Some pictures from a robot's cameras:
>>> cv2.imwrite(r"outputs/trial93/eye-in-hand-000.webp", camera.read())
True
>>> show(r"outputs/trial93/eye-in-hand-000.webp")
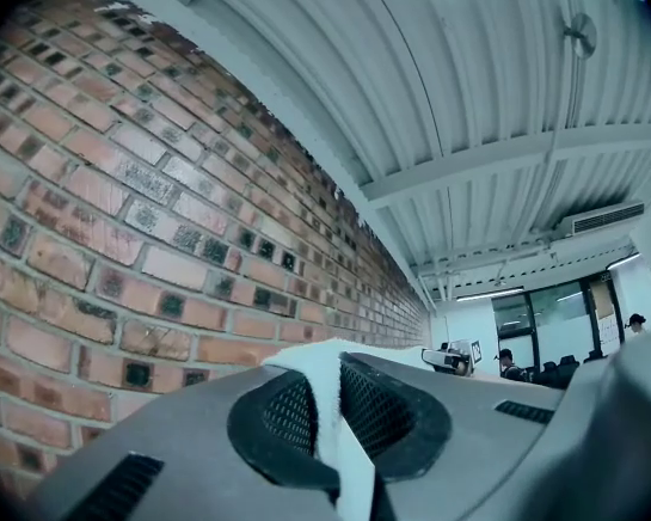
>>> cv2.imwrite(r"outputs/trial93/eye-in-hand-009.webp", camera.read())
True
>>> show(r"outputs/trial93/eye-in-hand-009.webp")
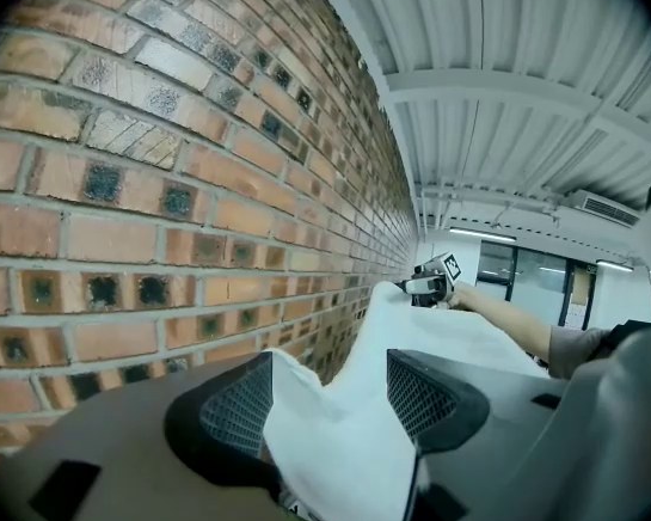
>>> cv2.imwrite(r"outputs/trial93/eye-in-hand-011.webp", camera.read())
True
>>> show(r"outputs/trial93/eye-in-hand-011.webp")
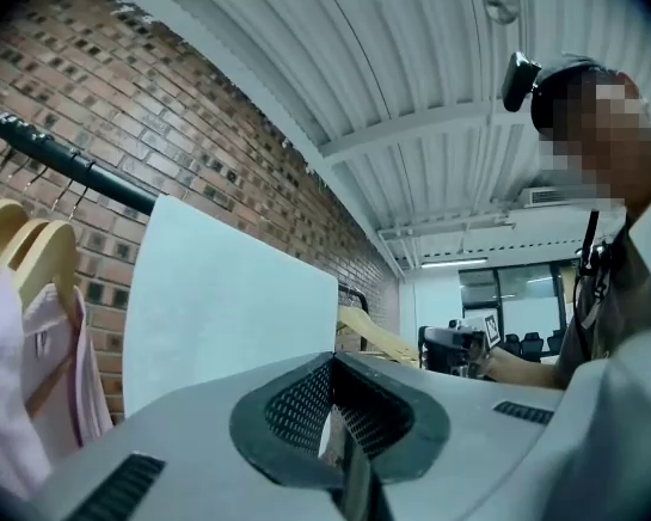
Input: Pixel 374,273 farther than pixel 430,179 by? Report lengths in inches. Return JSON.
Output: {"estimate_in": 22.0}
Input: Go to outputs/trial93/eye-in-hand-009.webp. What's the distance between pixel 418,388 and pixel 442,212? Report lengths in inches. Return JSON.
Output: {"estimate_in": 135.2}
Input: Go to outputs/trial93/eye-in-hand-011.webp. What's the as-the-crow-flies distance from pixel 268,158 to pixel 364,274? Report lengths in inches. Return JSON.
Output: {"estimate_in": 58.9}
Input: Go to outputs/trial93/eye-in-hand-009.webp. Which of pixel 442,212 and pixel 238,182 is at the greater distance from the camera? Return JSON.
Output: {"estimate": "pixel 442,212"}
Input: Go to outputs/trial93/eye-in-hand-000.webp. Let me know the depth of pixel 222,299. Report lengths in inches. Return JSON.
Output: {"estimate_in": 12.6}
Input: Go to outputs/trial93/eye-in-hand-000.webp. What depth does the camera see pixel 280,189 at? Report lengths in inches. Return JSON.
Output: {"estimate_in": 20.3}
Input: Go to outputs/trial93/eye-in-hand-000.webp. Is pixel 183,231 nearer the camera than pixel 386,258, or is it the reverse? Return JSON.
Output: {"estimate": "pixel 183,231"}
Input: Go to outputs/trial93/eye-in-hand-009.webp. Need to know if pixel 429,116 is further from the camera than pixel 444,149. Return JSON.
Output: {"estimate": false}
